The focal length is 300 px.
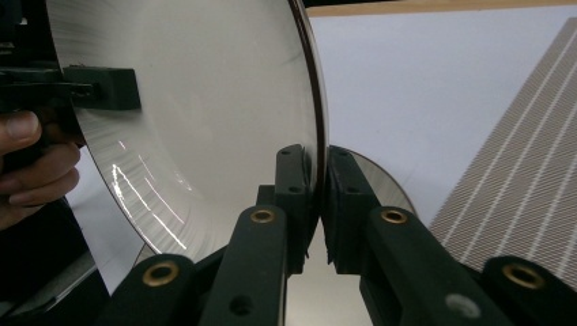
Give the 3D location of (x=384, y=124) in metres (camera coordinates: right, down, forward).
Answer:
(0.091, -0.037, 0.275)

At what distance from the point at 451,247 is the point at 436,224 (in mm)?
17

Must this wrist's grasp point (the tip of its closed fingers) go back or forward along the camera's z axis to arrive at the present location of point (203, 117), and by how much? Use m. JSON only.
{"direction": "forward", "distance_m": 0.043}

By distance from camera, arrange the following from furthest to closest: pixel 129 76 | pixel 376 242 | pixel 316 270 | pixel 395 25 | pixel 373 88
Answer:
pixel 395 25 > pixel 373 88 > pixel 316 270 > pixel 129 76 > pixel 376 242

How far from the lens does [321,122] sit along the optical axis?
0.286 ft

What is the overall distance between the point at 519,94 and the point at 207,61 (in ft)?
0.832

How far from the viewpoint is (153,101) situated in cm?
17.4

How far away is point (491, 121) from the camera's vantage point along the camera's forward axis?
234mm

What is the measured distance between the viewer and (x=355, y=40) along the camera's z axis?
16.53 inches

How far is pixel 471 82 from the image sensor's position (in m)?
0.275

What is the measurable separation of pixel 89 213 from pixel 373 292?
34.6cm

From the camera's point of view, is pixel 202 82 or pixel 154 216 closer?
pixel 202 82

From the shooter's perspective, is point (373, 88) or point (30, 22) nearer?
point (30, 22)

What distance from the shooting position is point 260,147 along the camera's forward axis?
13.1cm

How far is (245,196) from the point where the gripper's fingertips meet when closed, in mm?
46

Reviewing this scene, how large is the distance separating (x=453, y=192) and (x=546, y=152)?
0.219 ft

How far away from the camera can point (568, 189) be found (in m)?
0.176

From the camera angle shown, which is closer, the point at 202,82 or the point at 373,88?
the point at 202,82

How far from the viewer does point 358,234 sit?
7.8 cm

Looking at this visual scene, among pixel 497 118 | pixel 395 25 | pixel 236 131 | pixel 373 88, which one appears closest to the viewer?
pixel 236 131

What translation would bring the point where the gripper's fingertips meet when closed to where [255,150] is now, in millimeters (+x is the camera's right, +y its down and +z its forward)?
(-24, -14, 22)

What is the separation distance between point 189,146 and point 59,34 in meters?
0.098

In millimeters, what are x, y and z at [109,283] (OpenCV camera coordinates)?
(-147, 99, 242)

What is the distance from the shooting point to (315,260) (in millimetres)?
195

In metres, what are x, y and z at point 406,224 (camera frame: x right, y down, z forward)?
(0.027, 0.014, 0.068)

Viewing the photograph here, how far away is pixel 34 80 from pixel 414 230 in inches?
8.04

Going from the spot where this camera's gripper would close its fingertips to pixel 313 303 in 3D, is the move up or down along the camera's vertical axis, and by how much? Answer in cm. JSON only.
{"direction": "down", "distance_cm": 7.5}
